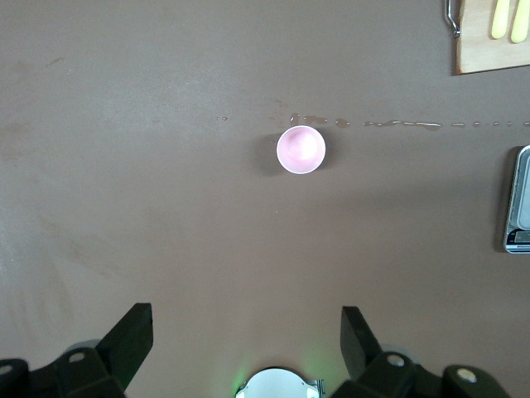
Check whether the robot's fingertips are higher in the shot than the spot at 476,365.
Yes.
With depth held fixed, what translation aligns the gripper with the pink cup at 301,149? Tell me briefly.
The offset is 7.0 centimeters to the right and 12.0 centimeters up.
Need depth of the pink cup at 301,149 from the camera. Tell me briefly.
57.8 centimeters from the camera.
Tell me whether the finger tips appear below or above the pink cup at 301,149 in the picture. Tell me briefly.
The finger tips appear below the pink cup at 301,149 in the picture.
